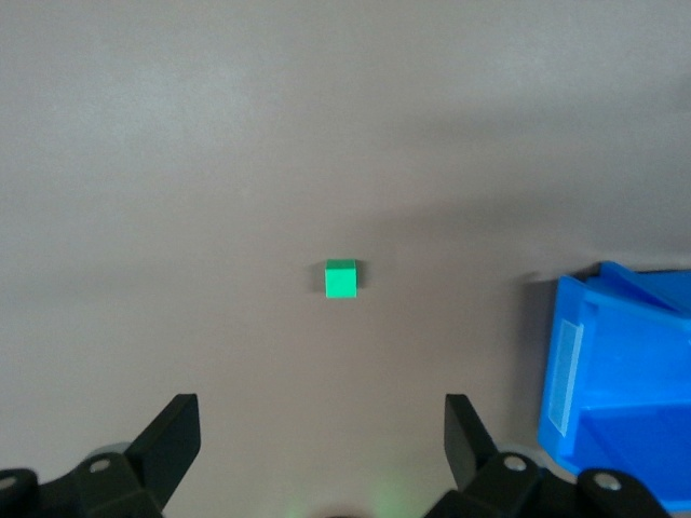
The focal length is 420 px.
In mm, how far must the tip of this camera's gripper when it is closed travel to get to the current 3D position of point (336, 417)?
425

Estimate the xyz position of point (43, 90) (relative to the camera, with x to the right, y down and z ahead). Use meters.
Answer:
(-0.310, -0.176, 0.422)

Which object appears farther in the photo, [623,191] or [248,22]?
[623,191]

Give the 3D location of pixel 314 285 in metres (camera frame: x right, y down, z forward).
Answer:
(-0.041, 0.026, 0.501)

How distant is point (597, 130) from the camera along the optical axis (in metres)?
0.451

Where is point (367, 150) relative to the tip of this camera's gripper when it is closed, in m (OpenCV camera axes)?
(0.031, -0.184, 0.288)

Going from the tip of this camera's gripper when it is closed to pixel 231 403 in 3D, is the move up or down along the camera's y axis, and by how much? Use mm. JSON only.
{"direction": "down", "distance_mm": 123}

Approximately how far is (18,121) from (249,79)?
245 millimetres

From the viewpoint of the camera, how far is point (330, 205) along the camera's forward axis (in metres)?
0.471

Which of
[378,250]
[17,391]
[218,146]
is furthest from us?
[17,391]

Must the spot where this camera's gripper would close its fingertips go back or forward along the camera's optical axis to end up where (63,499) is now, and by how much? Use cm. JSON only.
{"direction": "back", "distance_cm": 6.5}

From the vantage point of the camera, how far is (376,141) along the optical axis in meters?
0.449

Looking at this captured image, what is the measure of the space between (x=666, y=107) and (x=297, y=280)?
0.447 metres

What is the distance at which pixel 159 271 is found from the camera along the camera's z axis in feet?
1.606

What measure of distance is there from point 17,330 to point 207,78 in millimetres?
387

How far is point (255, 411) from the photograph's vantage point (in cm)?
55.9

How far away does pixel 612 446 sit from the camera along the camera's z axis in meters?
0.534

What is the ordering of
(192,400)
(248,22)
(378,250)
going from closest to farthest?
1. (192,400)
2. (248,22)
3. (378,250)

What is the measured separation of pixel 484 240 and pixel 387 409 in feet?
0.848

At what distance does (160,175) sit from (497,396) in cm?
49.9

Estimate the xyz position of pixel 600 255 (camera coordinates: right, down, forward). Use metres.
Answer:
(0.301, -0.010, 0.496)

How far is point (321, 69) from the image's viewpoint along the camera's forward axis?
16.74 inches

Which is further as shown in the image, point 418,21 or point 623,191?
point 623,191

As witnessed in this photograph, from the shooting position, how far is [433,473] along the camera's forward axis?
0.601 metres

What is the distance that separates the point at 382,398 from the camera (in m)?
0.555

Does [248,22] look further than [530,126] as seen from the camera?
No

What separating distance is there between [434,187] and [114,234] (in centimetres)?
36.6
